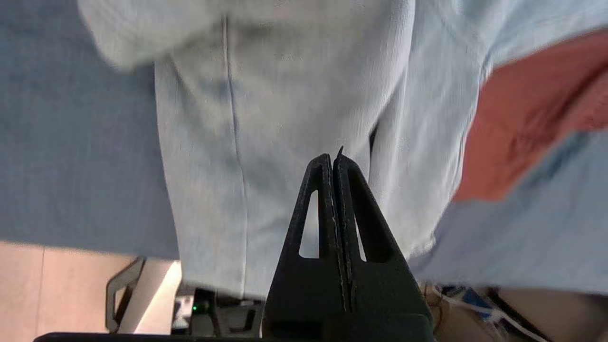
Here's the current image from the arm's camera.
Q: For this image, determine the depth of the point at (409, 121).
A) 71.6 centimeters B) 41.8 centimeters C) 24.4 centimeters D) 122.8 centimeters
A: C
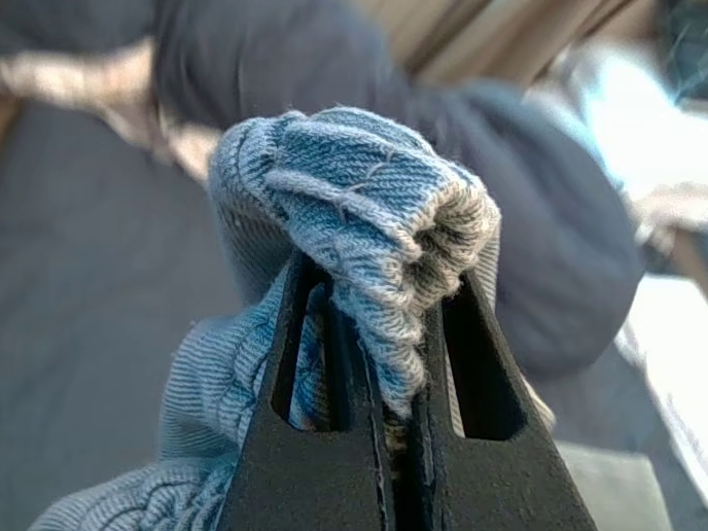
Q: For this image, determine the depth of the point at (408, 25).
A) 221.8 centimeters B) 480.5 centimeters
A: A
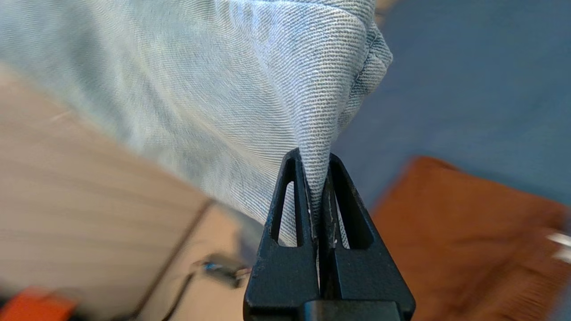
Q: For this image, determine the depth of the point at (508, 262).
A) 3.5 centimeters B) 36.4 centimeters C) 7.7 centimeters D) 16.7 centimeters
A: B
